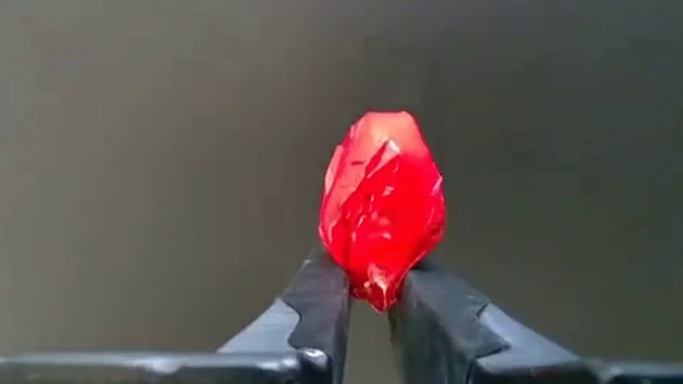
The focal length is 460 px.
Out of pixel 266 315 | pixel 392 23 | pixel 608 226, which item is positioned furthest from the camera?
pixel 608 226

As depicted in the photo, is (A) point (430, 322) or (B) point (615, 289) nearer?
(A) point (430, 322)

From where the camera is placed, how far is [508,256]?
0.530ft

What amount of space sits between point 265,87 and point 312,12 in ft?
0.086

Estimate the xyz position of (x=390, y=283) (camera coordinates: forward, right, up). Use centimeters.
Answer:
(8.6, 0.9, -1.7)

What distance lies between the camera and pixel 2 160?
14.3 cm

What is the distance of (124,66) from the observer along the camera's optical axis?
136 mm

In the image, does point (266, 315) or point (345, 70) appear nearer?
point (266, 315)

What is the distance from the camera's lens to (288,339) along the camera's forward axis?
0.063 m

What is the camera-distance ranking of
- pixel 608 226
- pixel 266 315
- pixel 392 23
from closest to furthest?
pixel 266 315, pixel 392 23, pixel 608 226

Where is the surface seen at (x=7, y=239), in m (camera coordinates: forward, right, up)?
(0.151, -0.115, -0.017)

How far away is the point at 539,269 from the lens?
0.537 ft

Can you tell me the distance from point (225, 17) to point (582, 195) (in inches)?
5.01

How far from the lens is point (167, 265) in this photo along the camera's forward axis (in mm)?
157

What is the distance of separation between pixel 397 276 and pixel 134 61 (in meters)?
0.105

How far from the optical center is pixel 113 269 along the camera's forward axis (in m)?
0.156

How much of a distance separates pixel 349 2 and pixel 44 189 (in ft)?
0.379

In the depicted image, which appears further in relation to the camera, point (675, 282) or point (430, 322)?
point (675, 282)

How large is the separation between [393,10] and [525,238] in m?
0.087

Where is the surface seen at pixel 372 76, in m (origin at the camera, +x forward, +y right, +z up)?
(0.141, 0.009, 0.035)

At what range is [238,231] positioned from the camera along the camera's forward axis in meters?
0.154

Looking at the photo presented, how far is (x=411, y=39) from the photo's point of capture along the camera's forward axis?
13.9 cm

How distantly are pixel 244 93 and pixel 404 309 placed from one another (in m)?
0.092
